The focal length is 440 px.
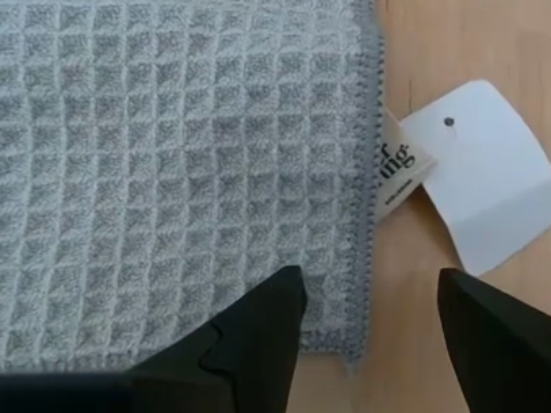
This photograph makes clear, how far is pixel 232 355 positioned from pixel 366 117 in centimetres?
6.6

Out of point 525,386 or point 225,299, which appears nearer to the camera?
point 525,386

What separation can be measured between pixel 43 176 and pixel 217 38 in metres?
0.05

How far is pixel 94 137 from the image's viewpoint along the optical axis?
0.11 m

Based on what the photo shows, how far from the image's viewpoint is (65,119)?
0.11 m

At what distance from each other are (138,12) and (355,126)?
0.188 ft

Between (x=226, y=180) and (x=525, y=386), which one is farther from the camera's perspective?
(x=226, y=180)

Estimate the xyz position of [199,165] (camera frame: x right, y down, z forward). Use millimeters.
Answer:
(-18, -10, 111)

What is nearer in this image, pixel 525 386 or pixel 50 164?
pixel 525 386

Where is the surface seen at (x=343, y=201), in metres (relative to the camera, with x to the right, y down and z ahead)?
(0.017, -0.001, 0.109)

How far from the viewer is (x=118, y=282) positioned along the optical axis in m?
0.11

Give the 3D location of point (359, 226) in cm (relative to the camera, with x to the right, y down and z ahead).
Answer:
(2.1, 0.5, 10.9)

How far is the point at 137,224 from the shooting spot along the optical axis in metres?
0.11

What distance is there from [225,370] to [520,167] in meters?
0.10

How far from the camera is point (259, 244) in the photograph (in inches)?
4.38

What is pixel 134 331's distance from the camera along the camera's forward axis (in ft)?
0.35

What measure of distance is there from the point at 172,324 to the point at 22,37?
0.07m

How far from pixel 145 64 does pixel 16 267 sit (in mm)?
57

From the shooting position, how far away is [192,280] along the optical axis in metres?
0.11

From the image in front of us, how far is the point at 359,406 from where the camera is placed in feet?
0.37

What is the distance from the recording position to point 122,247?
11.1cm
